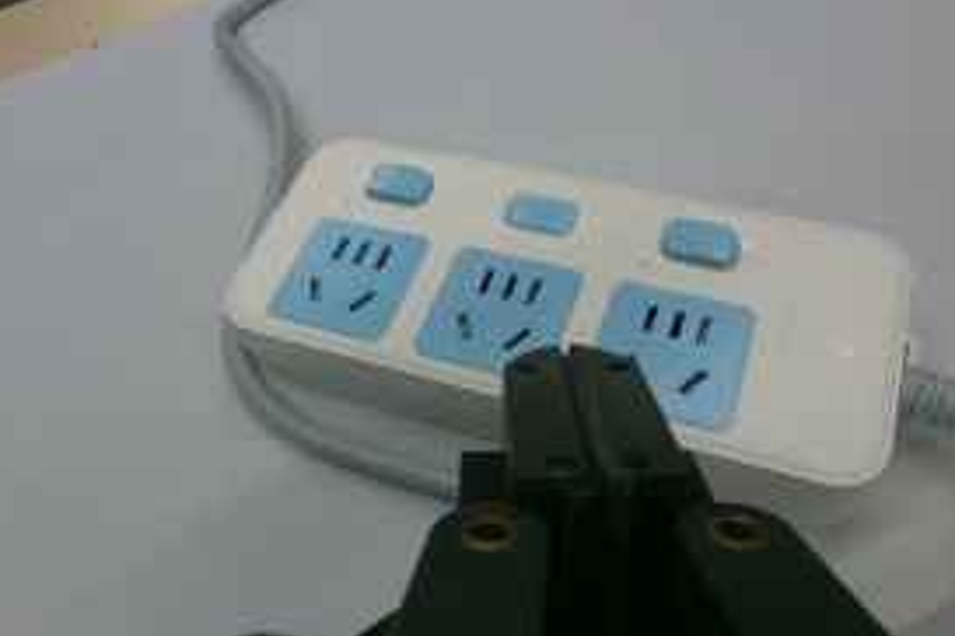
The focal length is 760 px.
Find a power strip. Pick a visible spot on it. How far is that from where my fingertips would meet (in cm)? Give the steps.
Where the fingertips would meet: pixel (568, 407), depth: about 11.4 cm
Power strip: pixel (439, 260), depth: about 19.9 cm
Forward = object depth - fingertip depth = 19.9 - 11.4 = 8.5 cm
Right of the fingertips: about -2.7 cm
Down from the fingertips: about -3.3 cm
Total distance = sqrt(forward^2 + right^2 + down^2) = sqrt(8.5^2 + (-2.7)^2 + (-3.3)^2) = 9.5 cm
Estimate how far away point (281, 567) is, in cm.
19.1
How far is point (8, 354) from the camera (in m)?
0.235
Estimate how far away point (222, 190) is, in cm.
26.3
